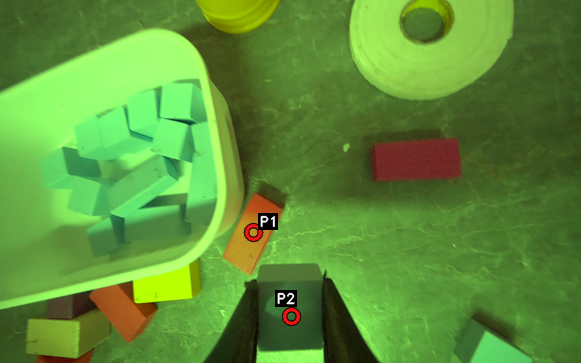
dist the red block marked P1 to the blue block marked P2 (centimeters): 10
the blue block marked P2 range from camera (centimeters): 9
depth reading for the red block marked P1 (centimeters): 18
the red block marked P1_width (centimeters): 3
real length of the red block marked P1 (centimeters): 6
